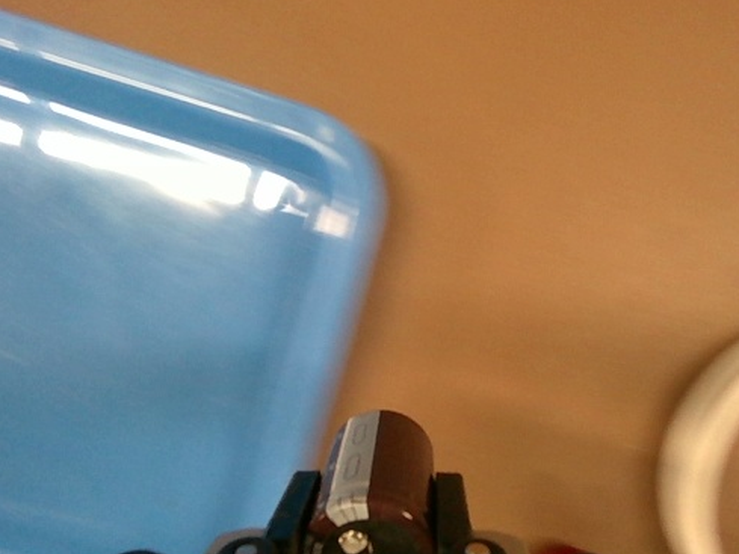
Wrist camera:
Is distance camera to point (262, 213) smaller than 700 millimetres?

Yes

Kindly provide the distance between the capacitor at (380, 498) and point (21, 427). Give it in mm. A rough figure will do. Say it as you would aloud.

Two hundred twenty-one millimetres

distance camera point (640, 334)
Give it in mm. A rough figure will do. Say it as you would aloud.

Two hundred sixty-one millimetres

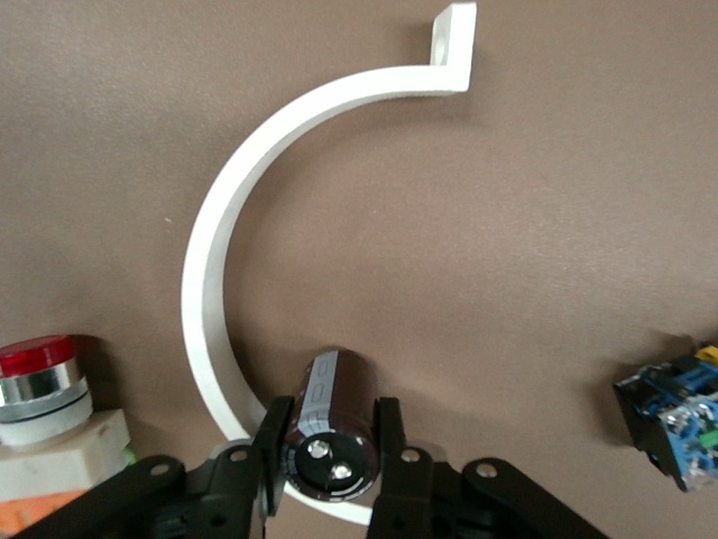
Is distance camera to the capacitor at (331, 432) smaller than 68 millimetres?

No

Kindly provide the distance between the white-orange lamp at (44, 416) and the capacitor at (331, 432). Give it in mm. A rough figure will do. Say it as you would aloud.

Ninety-nine millimetres

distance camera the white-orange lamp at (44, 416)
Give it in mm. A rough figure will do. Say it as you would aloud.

One hundred forty-two millimetres

